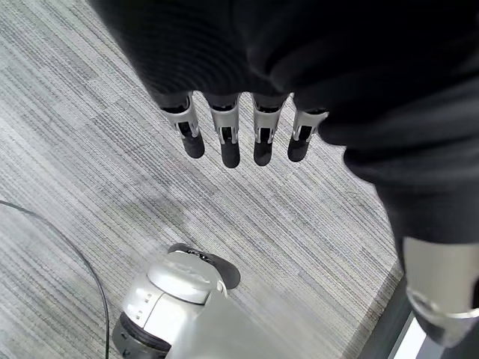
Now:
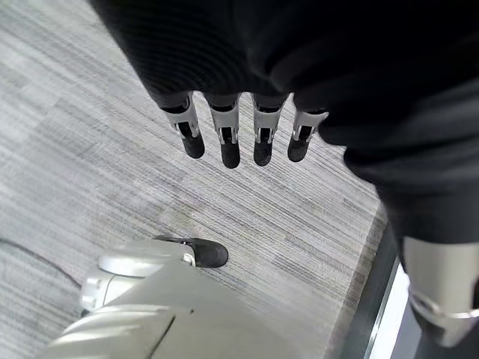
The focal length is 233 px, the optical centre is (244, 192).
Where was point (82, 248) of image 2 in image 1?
[107, 240]
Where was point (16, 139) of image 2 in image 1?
[72, 124]
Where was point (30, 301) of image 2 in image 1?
[44, 281]
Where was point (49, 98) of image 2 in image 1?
[112, 93]
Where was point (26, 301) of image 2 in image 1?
[41, 280]
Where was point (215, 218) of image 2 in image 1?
[237, 238]
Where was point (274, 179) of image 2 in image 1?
[300, 214]
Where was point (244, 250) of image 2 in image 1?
[257, 277]
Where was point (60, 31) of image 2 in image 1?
hidden
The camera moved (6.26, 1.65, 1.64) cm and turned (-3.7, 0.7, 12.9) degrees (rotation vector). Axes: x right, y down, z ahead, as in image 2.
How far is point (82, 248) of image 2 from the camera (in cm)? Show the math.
In image 1: (107, 240)
Lens distortion: small
Without the rotation = (107, 240) rotated by (3.7, -0.7, -12.9) degrees = (118, 254)
Parallax in x = 118 - 82 = 36 px
Pixels from centre = 118 - 244 = -126 px
Depth = (focal length * move right - pixels from centre * move ahead) / parallax = (233 * 6.26 - (-126) * 1.64) / 36 = (1458.58 - (-206.64)) / 36 = 1665.22 / 36 = 46.3 cm
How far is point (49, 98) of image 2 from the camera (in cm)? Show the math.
In image 1: (112, 93)
Lens distortion: small
Without the rotation = (112, 93) rotated by (3.7, -0.7, -12.9) degrees = (84, 108)
Parallax in x = 84 - 49 = 35 px
Pixels from centre = 84 - 244 = -160 px
Depth = (focal length * move right - pixels from centre * move ahead) / parallax = (233 * 6.26 - (-160) * 1.64) / 35 = (1458.58 - (-262.4)) / 35 = 1720.98 / 35 = 49.2 cm
